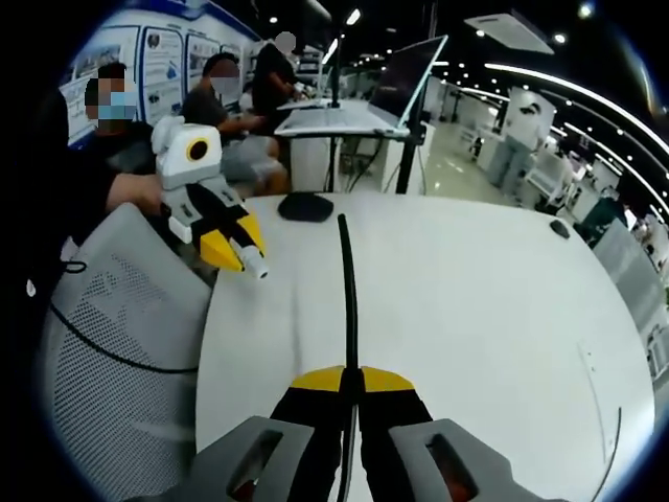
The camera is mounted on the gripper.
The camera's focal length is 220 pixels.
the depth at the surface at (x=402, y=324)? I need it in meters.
0.250 m

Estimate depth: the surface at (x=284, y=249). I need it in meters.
0.330 m

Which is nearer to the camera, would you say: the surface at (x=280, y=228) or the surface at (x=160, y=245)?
The surface at (x=160, y=245)

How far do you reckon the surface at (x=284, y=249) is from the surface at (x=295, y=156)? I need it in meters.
1.533 m

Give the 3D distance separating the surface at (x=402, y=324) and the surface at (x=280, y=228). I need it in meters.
0.251 m

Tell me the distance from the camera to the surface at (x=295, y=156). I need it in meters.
1.603 m

